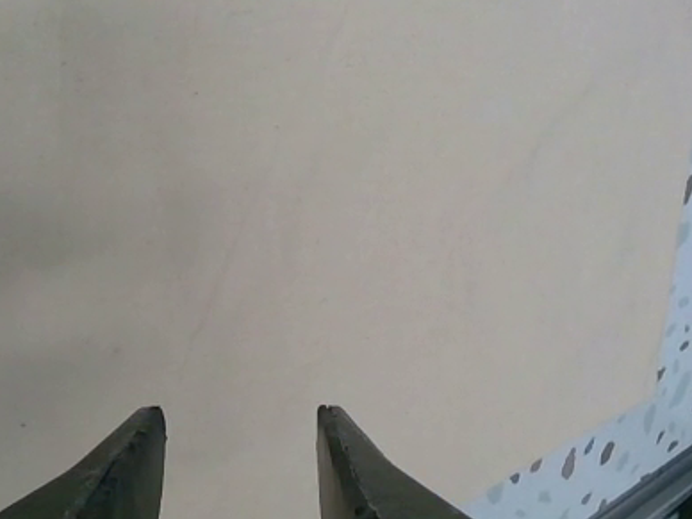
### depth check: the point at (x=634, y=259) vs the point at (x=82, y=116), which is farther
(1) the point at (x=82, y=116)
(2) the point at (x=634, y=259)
2

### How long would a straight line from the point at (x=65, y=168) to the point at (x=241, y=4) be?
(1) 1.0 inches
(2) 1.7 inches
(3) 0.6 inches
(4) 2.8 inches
4

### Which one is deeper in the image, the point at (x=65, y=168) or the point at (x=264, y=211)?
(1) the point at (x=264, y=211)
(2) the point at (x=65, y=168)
1

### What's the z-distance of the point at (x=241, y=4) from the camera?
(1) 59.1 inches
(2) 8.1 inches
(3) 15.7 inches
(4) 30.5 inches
2

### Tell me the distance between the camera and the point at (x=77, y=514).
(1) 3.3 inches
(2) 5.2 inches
1

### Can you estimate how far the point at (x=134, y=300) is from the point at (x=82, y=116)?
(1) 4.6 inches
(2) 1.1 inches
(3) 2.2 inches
3

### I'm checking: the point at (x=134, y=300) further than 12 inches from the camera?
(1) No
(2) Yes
1

